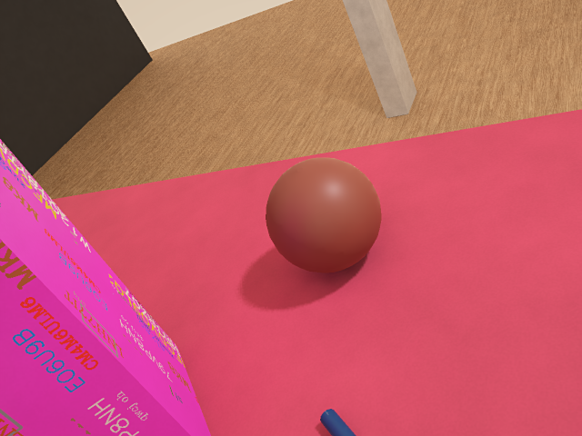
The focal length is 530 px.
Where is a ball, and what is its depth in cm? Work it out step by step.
Position in the image: (323, 214)
Edge pixels: (277, 180), (369, 249)
Size in pixels = sqrt((369 - 277)^2 + (249 - 180)^2) = 115 px
Real size ≈ 4.1 cm
Depth = focal length * real size / size in pixels = 530 * 4.1 / 115 = 18.9 cm
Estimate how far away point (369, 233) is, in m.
0.184
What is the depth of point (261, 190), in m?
0.279
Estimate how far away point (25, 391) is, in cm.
12.1
